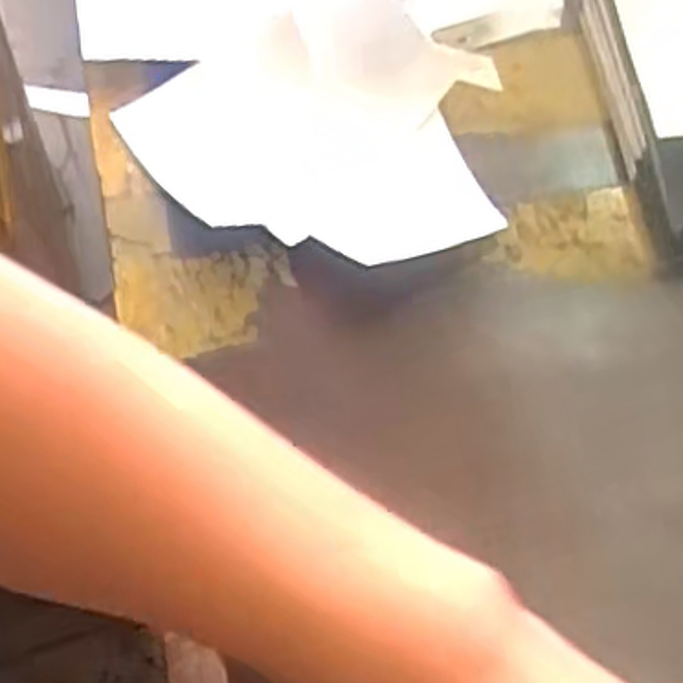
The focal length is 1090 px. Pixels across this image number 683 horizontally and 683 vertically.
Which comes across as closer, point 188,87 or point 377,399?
point 377,399

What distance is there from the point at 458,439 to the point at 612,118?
0.182 meters

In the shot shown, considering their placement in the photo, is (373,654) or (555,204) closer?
(373,654)

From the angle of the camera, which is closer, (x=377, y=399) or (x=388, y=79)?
(x=377, y=399)

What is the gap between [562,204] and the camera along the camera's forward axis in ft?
1.722

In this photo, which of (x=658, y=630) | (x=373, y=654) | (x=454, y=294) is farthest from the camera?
(x=454, y=294)

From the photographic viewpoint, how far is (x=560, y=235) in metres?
0.520

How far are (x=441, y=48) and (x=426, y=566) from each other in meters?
0.344

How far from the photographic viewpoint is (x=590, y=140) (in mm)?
539

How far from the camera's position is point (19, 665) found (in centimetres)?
126.0

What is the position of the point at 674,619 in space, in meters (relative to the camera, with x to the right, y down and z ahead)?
(0.137, 0.115, 0.453)

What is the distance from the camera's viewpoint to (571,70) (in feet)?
1.839

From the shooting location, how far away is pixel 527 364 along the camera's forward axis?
49.0 centimetres

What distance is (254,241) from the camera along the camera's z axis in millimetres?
497

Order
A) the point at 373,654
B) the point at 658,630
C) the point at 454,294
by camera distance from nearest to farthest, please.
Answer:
the point at 373,654 < the point at 658,630 < the point at 454,294

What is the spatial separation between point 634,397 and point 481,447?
0.070 meters

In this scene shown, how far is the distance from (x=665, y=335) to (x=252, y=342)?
18.4 centimetres

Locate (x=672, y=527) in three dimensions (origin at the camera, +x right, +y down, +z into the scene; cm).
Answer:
(14.0, 7.9, 46.7)

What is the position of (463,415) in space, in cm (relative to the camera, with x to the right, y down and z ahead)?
(5.3, 3.3, 48.0)

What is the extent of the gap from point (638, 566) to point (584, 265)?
14.2cm

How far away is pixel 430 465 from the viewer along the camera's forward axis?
47.2 centimetres

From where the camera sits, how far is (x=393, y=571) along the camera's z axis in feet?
0.906

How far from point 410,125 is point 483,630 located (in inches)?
11.93
